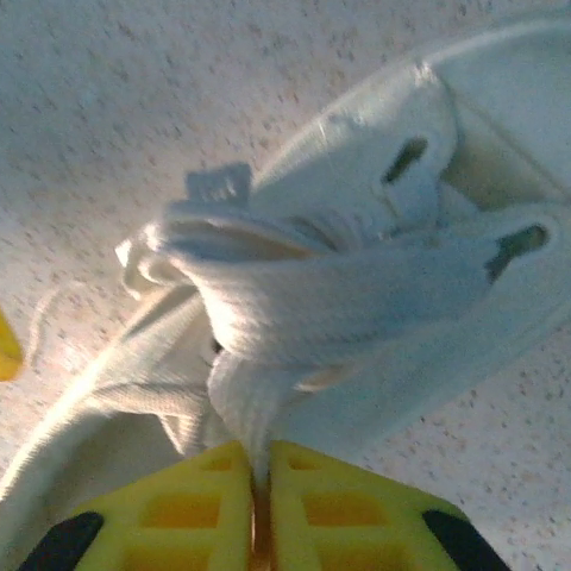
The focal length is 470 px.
Which direction, left or right, aligns the end effector with the eyelets at (406,161)? Tell me briefly. Answer: Relative to the gripper, the eyelets at (406,161) is on the right.
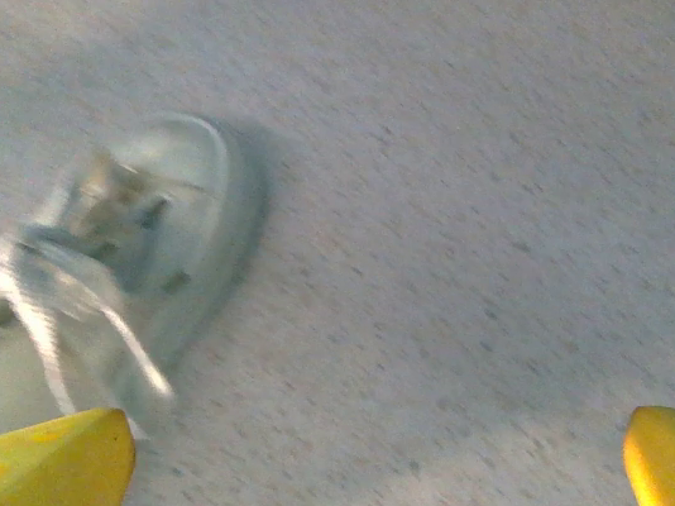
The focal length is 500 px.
Which direction, left or right, aligns the end effector with the shoe at (140,258)? Tell me briefly. Answer: Relative to the gripper, the shoe at (140,258) is on the left.
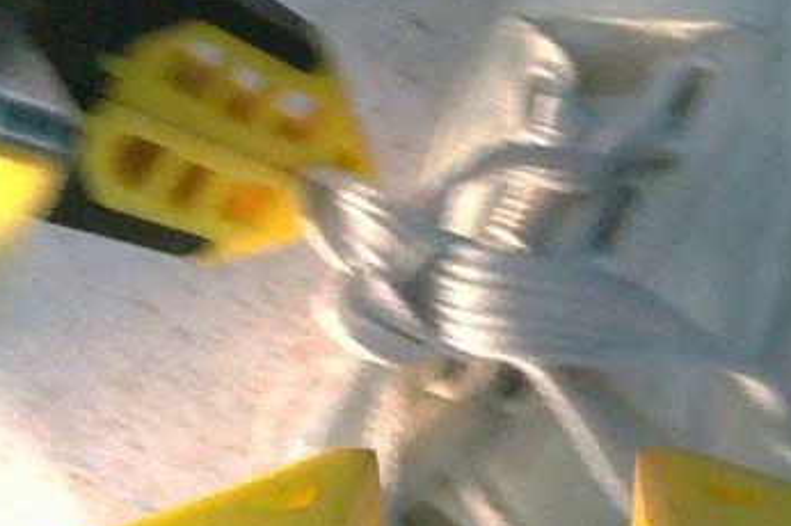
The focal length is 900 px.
Which direction, left or right, aligns the end effector with the shoe at (673,131)? Tell me briefly. Answer: Relative to the gripper, the shoe at (673,131) is on the right.
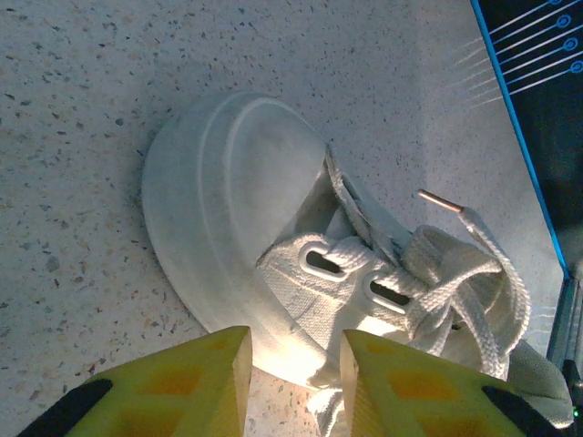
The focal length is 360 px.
Which direction, left or right, aligns the end effector with the shoe at (237,200)? Tell me briefly. Answer: Relative to the gripper, the shoe at (237,200) is on the left.
